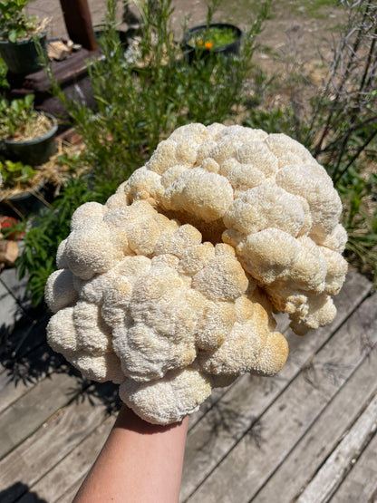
- the depth at the potted plant at x=212, y=40? Report lengths in meters. Reply in plain English.
- Around 3.10 m.
- I'd like the real length of the pot rim at x=212, y=25, please. Report lengths in meters. Reply in plain English.
- Maybe 0.37 m.
- What's the distance between the small green plant at x=49, y=236 and the potted plant at x=212, y=40? Report lengths in meters. Reply in plain English.
- Close to 2.00 m.
